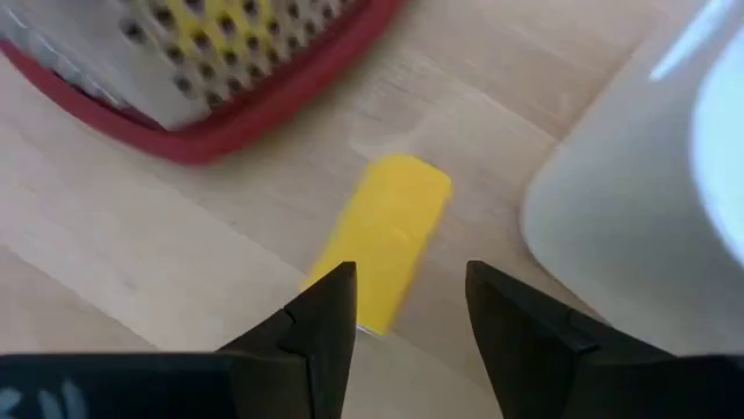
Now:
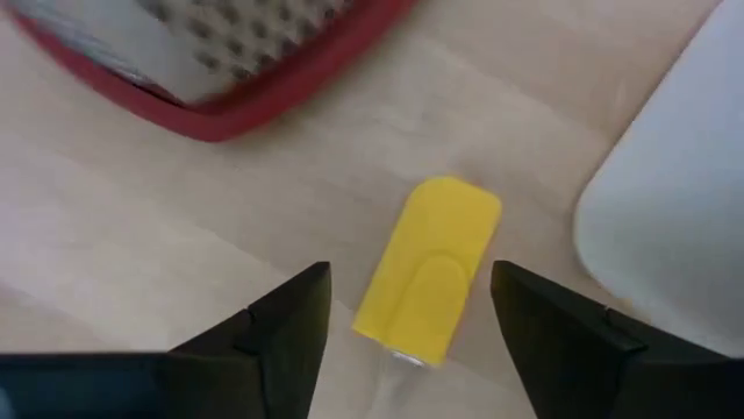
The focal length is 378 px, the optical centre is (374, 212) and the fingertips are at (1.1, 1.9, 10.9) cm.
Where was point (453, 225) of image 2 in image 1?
[406, 198]
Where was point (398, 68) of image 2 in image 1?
[385, 69]
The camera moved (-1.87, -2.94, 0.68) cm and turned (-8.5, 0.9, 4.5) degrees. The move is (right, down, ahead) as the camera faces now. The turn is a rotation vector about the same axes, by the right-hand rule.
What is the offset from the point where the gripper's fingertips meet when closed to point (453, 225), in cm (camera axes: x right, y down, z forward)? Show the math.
Match in image 1: (406, 198)
Lens distortion: small
Without the rotation = (406, 198) rotated by (8.5, -0.9, -4.5) degrees = (397, 139)
Shift in y = 139 - 225 = -86 px
Pixels from centre = 139 - 212 = -73 px
Depth = (focal length · move down - pixels from centre · move ahead) / shift = (378 · (-2.94) - (-73) · 0.68) / (-86) = (-1111.32 - (-49.64)) / (-86) = -1061.68 / (-86) = 12.3 cm
Right of the camera = (x - centre x) · depth / focal length = (453 - 374) · 12.3 / 378 = 2.6 cm
Down from the camera = (y - centre y) · depth / focal length = (225 - 212) · 12.3 / 378 = 0.4 cm
From the fingertips = (right, down, depth) - fingertips = (2.6, 0.4, 12.3) - (1.1, 1.9, 10.9) = (1.5, -1.5, 1.4) cm
Between the fingers? no
